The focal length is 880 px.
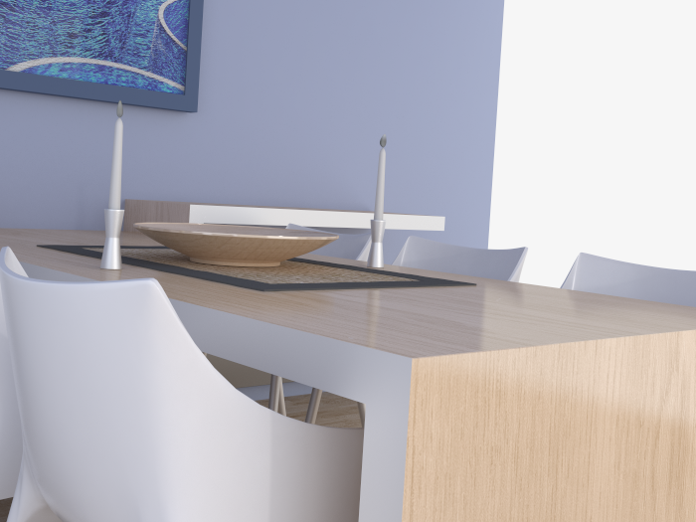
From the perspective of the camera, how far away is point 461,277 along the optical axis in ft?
7.05

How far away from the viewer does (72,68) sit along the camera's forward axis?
3.03 meters

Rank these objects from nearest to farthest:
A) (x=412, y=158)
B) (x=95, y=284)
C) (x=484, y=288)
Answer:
(x=95, y=284) < (x=484, y=288) < (x=412, y=158)

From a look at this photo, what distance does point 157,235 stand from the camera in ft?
6.39

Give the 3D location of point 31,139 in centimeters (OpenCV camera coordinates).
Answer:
(-111, -43, 303)

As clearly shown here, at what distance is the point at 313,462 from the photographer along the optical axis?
1.12 m

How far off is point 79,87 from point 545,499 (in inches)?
94.7

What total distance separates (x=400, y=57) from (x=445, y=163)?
613mm

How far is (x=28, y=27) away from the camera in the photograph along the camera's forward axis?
291 cm

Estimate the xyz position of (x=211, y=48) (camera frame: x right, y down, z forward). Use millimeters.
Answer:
(-550, -857, 3494)

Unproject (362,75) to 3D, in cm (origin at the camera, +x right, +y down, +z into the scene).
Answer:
(7, -86, 406)

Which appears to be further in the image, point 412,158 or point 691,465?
point 412,158

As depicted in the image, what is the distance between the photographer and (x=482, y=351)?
1.08 meters

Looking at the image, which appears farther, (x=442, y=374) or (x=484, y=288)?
(x=484, y=288)

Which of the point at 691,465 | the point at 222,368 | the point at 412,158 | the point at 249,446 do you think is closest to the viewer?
the point at 249,446

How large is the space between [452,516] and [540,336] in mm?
296

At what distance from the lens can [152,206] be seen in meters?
3.15

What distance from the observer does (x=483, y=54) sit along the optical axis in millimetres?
4623

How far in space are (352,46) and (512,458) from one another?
123 inches

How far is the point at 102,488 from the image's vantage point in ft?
3.43

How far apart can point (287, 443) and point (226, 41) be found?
2722 millimetres

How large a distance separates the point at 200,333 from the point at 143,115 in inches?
86.0

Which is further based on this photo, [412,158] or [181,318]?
[412,158]
